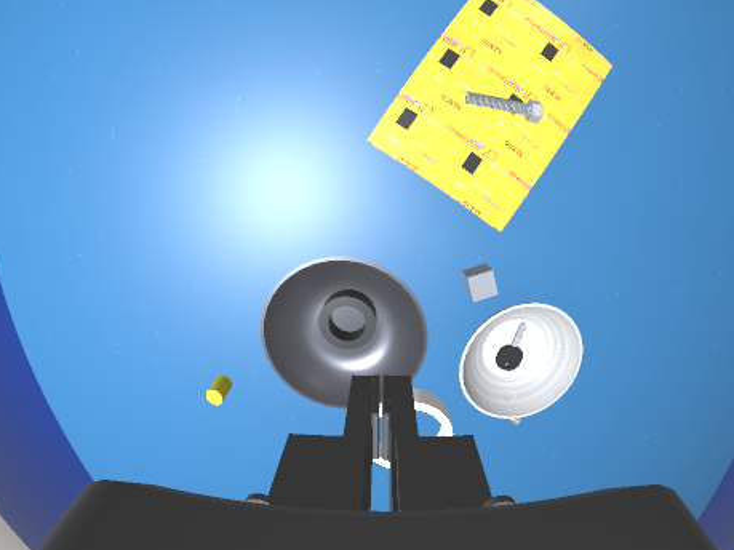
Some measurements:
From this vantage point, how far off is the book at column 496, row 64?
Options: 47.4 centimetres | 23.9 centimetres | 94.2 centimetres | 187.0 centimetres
23.9 centimetres
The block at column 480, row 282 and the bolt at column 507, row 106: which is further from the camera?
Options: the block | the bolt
the block
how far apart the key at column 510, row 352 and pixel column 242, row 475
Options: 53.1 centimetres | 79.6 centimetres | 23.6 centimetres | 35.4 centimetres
35.4 centimetres
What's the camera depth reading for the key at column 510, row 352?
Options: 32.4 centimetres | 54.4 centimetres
32.4 centimetres
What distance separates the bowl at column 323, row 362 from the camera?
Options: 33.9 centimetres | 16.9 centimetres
33.9 centimetres
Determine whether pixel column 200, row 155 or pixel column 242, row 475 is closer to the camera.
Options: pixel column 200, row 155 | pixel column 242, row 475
pixel column 200, row 155
